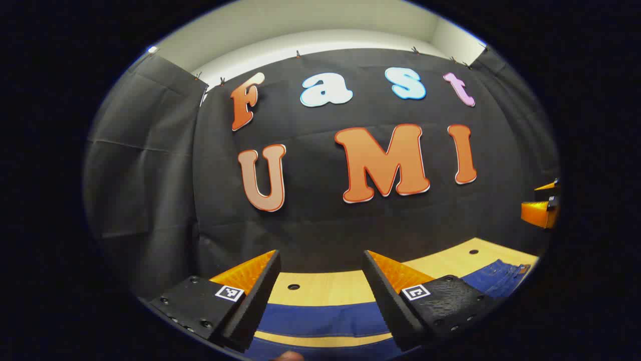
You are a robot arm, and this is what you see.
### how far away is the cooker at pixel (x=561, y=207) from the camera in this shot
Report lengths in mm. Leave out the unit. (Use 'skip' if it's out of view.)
skip

